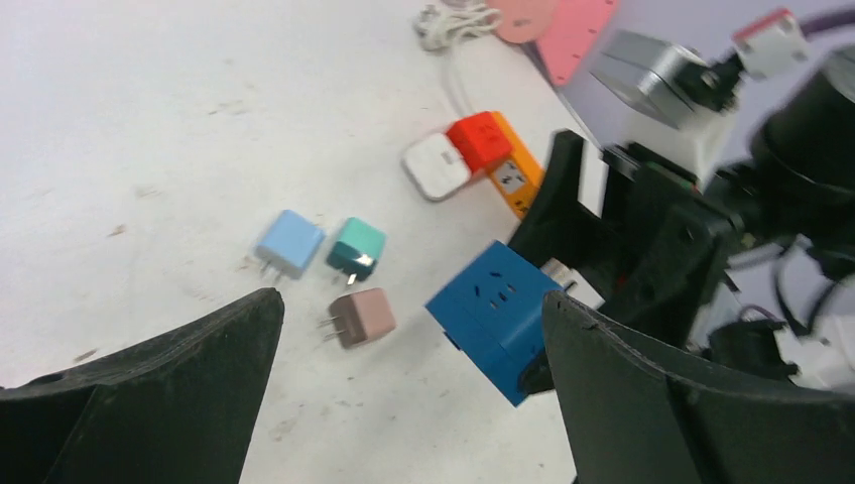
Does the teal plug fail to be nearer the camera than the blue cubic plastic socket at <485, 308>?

yes

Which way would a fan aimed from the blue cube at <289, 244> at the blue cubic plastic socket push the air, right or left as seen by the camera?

right

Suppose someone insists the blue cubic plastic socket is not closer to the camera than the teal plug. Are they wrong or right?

wrong

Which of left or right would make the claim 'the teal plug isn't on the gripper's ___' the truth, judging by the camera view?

right

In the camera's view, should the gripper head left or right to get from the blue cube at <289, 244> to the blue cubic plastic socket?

right

